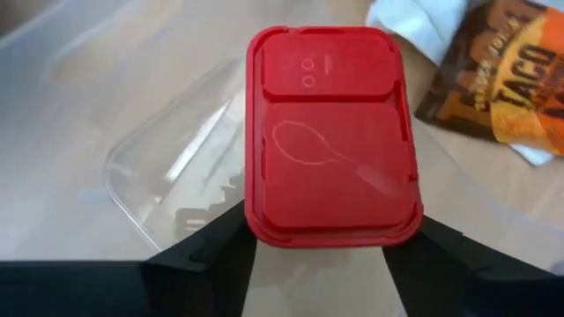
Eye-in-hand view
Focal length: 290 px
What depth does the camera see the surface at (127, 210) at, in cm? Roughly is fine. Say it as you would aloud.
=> Sixteen centimetres
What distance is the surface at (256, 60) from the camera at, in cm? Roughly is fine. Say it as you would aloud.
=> Nine centimetres
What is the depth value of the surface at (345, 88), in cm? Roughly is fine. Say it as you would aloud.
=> Eight centimetres
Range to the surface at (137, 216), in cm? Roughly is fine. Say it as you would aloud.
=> Sixteen centimetres
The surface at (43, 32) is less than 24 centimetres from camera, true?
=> Yes
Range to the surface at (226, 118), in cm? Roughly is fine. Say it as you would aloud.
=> Seventeen centimetres
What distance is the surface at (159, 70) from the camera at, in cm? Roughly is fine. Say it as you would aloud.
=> Seventeen centimetres
